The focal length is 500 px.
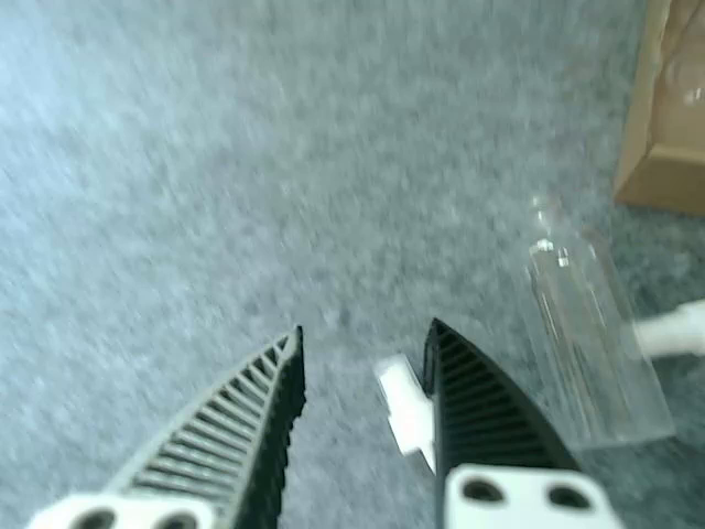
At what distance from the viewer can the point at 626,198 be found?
229 millimetres

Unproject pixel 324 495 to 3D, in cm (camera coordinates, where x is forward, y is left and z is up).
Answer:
(23.6, 1.2, -10.8)

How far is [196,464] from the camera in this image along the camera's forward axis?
0.277 feet

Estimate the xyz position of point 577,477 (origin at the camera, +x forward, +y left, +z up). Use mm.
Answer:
(77, -35, -32)

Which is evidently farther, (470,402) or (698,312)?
(698,312)

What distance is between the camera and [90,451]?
0.26 meters

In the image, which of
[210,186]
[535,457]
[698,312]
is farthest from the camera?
[210,186]

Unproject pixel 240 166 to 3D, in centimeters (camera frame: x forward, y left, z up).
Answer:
(27.3, 6.0, 5.6)

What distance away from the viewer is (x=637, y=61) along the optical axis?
0.800ft

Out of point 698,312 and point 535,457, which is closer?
point 535,457

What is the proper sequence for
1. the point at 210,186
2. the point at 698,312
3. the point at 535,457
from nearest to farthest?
the point at 535,457 < the point at 698,312 < the point at 210,186

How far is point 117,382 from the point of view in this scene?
0.868 ft

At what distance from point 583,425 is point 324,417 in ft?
0.39

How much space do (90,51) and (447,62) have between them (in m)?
0.22

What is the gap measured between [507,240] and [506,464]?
17.0 cm

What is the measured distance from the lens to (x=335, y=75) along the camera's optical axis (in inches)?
10.74

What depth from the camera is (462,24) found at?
0.869ft

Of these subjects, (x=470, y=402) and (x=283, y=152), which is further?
(x=283, y=152)

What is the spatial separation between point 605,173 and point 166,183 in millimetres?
228

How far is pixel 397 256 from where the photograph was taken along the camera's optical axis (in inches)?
9.74

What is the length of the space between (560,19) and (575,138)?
6.6 centimetres

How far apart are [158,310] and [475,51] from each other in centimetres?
21.6

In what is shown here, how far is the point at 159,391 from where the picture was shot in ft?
0.85
